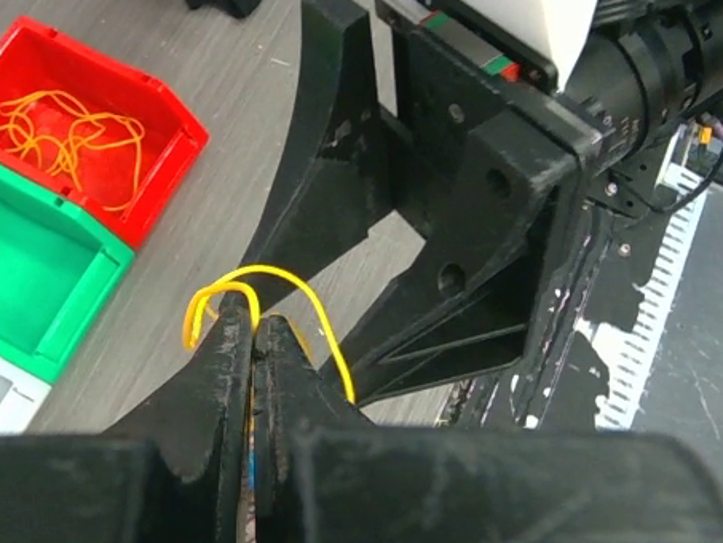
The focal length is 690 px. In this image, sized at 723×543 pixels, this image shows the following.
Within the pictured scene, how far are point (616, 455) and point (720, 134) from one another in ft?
2.43

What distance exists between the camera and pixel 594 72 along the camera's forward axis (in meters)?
0.20

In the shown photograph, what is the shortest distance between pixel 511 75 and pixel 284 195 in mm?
84

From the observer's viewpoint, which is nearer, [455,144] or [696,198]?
[455,144]

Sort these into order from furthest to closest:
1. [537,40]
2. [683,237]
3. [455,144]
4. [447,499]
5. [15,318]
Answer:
1. [683,237]
2. [15,318]
3. [455,144]
4. [537,40]
5. [447,499]

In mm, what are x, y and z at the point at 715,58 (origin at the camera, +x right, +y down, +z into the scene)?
(104, -63, 217)

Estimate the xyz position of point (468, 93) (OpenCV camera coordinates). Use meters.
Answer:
(0.026, -0.045, 0.177)

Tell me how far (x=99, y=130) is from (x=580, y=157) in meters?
0.52

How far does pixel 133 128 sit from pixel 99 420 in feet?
0.83

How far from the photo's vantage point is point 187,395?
0.305 ft

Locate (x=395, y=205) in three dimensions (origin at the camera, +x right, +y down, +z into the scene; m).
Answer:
(0.012, -0.025, 0.262)

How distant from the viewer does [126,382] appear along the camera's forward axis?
1.773 feet

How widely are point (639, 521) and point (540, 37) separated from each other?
14.9 centimetres

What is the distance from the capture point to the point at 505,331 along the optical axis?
0.22 meters

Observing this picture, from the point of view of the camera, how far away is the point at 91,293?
1.686ft

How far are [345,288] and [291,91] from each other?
0.19 metres

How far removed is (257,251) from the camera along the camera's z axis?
0.23 metres

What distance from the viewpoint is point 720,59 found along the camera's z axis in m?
0.22

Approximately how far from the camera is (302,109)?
215 mm

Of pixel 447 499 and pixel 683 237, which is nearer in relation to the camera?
pixel 447 499

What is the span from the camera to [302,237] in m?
0.24

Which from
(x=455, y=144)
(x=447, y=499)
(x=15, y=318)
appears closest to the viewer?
(x=447, y=499)

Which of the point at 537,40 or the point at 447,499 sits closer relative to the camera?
the point at 447,499
